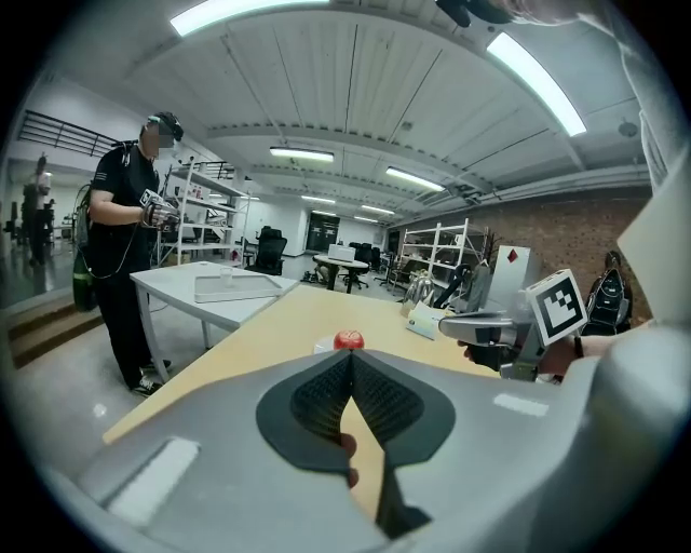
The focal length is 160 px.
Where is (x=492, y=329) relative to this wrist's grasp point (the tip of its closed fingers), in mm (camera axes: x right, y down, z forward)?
(174, 20, 49)

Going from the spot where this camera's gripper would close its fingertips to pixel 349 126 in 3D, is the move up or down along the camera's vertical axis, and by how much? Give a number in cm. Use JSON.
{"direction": "up", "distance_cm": 224.5}

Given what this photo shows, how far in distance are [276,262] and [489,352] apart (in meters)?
2.76

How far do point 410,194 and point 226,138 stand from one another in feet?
15.23

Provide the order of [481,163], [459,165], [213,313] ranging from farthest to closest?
[459,165] > [481,163] > [213,313]

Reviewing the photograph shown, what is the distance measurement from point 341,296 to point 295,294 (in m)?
0.25

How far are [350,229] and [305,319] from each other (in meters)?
5.25

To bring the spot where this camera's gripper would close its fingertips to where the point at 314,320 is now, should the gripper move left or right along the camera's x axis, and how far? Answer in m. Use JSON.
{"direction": "left", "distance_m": 0.130}

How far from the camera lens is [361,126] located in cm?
194.6

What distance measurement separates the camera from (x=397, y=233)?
500.5 cm

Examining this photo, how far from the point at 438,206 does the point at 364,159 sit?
100.35 inches

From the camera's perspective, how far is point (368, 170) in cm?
335.7

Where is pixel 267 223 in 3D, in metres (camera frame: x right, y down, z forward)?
(-2.801, -1.692, 5.164)

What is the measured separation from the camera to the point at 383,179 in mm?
3718

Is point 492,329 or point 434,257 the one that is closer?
point 492,329

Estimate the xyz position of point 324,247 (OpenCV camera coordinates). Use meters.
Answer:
(-0.836, -0.844, 5.611)

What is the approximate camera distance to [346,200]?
505.8cm

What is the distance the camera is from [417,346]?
1.663ft

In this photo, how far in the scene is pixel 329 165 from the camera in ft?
11.28

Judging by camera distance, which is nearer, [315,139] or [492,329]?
[492,329]

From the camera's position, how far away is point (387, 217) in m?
5.28

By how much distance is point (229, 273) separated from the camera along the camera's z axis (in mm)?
619

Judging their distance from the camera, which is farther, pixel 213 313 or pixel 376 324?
pixel 376 324

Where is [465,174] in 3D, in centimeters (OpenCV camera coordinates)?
(218.2, -181.6, 237.2)

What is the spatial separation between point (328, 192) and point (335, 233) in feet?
4.56

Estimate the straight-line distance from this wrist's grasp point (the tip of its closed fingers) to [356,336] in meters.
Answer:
0.29

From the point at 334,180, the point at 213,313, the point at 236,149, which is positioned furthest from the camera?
the point at 334,180
